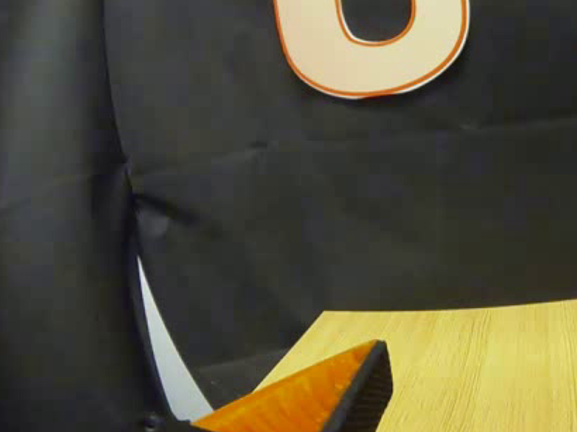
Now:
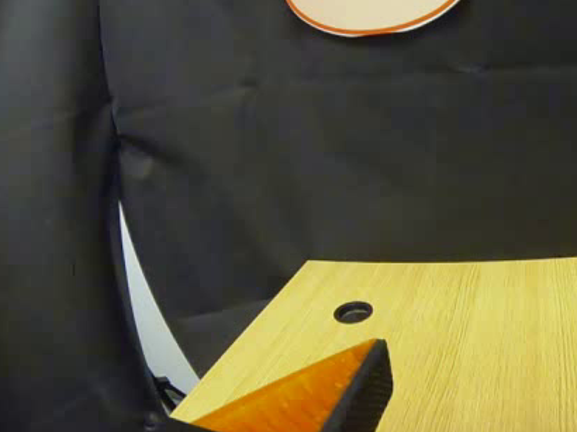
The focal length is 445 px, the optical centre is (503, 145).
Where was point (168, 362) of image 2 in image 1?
[190, 406]
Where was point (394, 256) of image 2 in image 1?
[408, 306]
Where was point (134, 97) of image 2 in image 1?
[147, 158]
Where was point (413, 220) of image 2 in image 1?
[424, 269]
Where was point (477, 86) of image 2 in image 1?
[477, 140]
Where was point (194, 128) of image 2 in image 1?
[208, 186]
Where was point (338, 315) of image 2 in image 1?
hidden
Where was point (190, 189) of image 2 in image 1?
[207, 244]
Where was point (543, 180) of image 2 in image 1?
[547, 226]
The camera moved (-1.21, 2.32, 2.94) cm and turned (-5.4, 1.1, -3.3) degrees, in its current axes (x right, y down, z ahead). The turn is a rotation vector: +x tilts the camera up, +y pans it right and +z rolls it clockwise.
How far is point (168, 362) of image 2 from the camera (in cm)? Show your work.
In image 1: (190, 406)
Lens distortion: too large to triangulate
Depth: about 68.5 cm
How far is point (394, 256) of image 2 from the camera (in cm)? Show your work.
In image 1: (408, 306)
Lens distortion: too large to triangulate
Depth: about 75.6 cm
